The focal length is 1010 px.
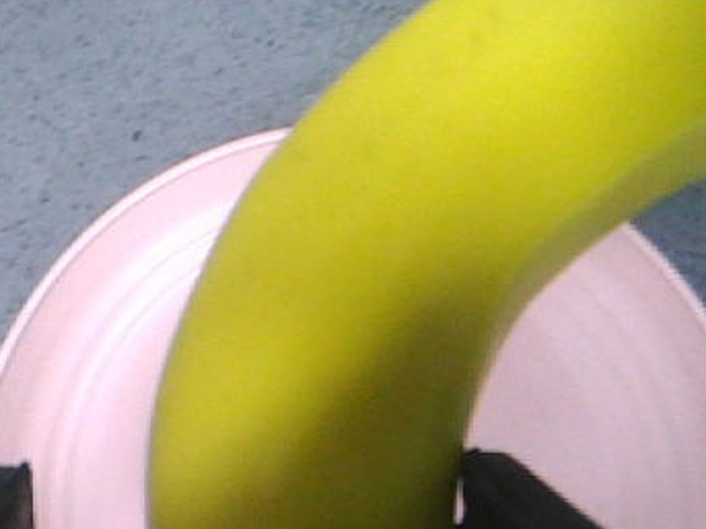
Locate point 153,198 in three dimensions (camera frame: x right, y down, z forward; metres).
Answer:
(-0.056, -0.018, 0.279)

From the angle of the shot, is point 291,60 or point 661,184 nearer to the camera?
point 661,184

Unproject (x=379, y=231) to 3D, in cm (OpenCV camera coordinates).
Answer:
(0.3, -0.3, 10.5)

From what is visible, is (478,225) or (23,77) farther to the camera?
(23,77)

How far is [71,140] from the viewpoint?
1.041ft

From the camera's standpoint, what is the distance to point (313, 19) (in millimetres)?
324

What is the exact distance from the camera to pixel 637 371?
267 millimetres

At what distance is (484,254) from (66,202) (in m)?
0.23

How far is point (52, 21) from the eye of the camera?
1.092ft

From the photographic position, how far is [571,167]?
111 mm

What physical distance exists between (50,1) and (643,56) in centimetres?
26.9

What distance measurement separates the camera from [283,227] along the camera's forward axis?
0.11 meters

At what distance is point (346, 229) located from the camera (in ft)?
0.35

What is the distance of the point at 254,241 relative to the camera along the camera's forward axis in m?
0.11

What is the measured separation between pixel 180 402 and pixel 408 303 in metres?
0.03

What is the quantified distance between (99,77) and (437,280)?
0.24 metres

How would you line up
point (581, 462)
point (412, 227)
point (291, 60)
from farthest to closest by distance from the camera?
point (291, 60), point (581, 462), point (412, 227)

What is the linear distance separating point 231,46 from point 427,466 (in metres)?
0.24

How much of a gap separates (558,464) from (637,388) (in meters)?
0.03

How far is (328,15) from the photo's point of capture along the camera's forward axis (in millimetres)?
324

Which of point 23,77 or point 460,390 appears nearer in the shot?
point 460,390

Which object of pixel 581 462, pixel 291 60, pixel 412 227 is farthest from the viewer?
pixel 291 60

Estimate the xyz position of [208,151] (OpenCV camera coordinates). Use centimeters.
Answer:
(-4.0, -3.2, 28.2)
